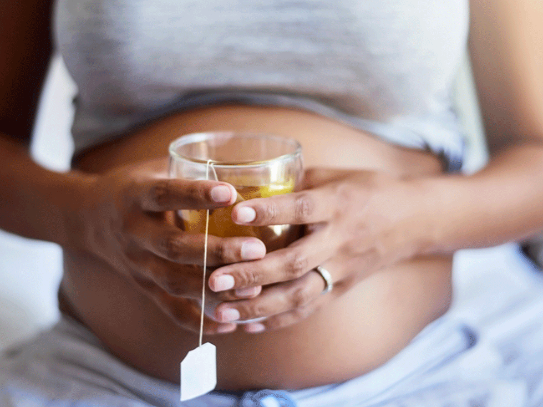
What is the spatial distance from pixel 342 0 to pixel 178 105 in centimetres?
23

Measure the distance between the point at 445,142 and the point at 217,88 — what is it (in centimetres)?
31

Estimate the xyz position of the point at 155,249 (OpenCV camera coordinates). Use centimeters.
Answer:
(-10, 4, 46)

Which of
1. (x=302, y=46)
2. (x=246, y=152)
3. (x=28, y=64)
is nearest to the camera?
(x=246, y=152)

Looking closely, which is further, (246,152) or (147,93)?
(147,93)

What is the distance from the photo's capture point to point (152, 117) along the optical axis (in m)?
0.72

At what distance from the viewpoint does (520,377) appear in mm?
722

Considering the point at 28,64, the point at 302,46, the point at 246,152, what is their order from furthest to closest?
the point at 28,64, the point at 302,46, the point at 246,152

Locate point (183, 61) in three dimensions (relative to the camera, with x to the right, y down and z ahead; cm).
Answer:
(-10, -16, 64)

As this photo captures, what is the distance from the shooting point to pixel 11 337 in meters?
0.90

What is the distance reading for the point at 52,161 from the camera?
1.40 meters

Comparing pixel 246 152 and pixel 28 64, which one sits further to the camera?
pixel 28 64

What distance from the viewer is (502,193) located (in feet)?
2.24

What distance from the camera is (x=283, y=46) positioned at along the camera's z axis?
0.64m

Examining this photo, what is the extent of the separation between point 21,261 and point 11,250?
7 centimetres

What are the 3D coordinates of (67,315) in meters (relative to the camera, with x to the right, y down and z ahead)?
(-0.27, 0.15, 0.74)

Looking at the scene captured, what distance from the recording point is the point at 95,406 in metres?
0.59

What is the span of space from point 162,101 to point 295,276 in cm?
34

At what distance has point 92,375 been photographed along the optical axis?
63 centimetres

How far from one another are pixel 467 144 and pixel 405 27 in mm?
330

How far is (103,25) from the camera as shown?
2.02ft

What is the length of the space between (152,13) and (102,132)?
0.59ft
